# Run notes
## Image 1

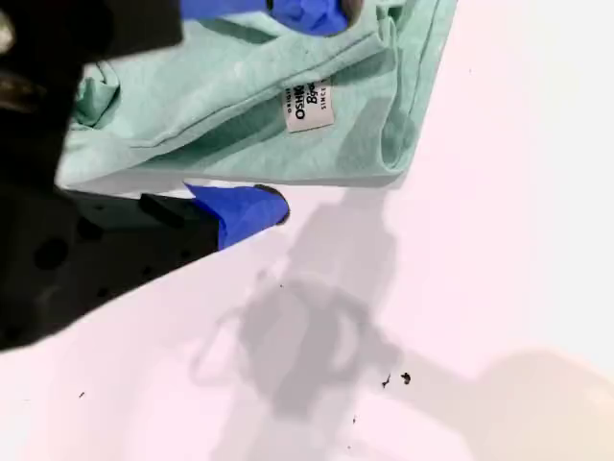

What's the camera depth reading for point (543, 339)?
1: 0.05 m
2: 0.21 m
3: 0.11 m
3
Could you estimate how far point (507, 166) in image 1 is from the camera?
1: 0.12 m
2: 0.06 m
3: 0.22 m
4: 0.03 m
1
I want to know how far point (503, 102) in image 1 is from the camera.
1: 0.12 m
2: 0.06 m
1
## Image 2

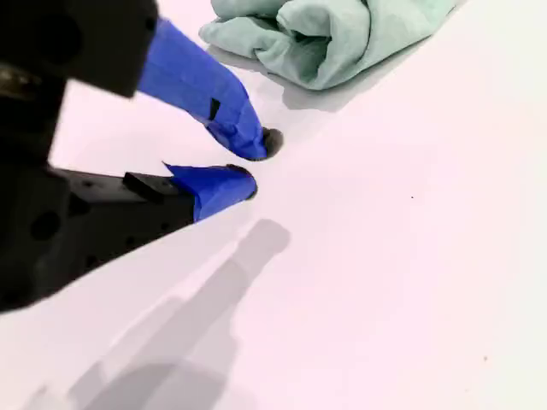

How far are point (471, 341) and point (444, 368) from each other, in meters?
0.01 m
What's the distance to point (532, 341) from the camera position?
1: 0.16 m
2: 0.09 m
2
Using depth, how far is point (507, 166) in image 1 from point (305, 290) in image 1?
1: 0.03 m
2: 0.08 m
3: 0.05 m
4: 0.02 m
2
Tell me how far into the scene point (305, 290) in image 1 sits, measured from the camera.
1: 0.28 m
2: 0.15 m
2
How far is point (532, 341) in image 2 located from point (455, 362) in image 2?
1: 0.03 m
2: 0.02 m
2
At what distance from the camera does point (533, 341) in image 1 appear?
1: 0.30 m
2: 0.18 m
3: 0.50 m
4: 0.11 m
4
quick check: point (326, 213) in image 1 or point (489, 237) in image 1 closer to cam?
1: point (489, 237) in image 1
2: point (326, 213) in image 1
1
